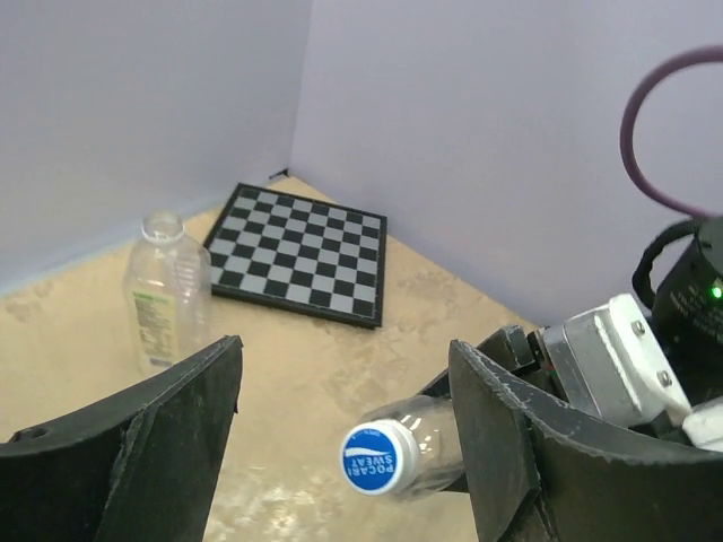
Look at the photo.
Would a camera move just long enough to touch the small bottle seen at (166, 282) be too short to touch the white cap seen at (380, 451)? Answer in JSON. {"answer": "no"}
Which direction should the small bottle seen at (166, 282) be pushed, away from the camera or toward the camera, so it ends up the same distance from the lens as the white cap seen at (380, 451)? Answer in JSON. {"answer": "toward the camera"}
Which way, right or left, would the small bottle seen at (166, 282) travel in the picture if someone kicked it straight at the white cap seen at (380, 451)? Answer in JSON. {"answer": "right"}
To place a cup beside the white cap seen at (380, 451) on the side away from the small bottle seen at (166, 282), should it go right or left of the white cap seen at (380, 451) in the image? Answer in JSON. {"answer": "right"}
